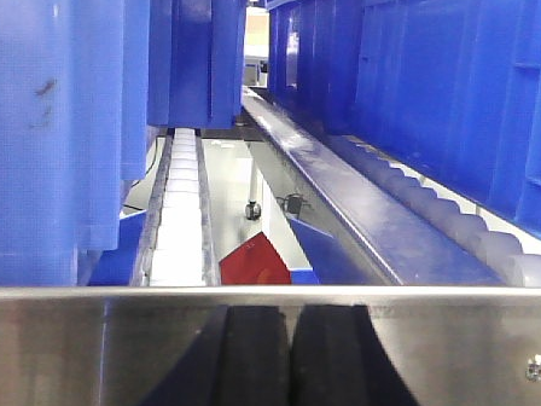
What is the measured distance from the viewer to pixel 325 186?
0.425 metres

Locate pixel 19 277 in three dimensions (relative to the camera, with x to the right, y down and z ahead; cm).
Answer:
(-8.5, 2.5, 20.5)

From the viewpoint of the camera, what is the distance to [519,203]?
1.039 ft

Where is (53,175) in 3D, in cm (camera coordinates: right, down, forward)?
(-7.3, -0.9, 20.2)

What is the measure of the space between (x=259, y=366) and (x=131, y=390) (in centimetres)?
11.2

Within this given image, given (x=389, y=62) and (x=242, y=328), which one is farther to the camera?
(x=389, y=62)

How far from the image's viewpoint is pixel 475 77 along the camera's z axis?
0.370 m

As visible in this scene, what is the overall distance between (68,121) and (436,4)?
32.7 centimetres

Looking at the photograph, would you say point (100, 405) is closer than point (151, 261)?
Yes

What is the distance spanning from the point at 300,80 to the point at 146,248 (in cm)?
54.8

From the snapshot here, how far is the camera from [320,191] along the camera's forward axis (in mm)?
412

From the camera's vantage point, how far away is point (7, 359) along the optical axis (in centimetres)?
18.8

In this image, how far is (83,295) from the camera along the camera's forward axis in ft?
0.619

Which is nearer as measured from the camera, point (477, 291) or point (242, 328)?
point (242, 328)

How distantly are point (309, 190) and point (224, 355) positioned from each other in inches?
13.76

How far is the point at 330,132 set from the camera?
665mm

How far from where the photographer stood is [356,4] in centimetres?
61.4
